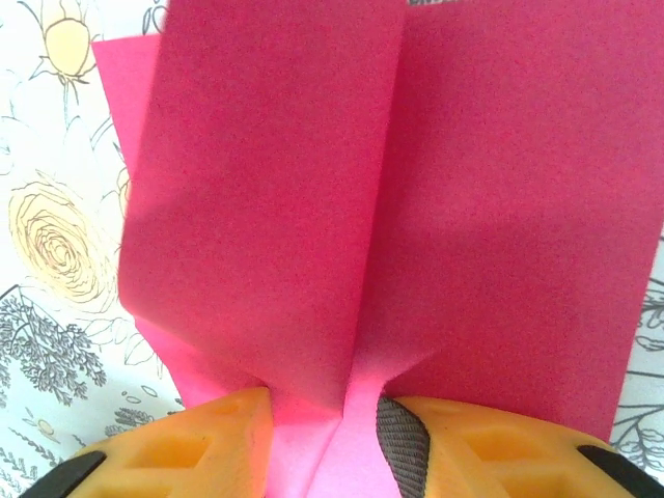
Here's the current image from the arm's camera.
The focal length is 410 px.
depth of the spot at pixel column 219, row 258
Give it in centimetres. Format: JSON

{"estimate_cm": 8.3}

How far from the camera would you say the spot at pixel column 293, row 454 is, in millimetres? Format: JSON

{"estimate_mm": 101}

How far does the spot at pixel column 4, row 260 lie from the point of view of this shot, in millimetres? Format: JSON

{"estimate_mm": 120}

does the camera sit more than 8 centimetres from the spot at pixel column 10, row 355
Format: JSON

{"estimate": true}

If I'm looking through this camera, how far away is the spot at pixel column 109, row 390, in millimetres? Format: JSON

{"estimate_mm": 128}

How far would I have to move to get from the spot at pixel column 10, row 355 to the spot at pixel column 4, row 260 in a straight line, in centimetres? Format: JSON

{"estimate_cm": 4.4}

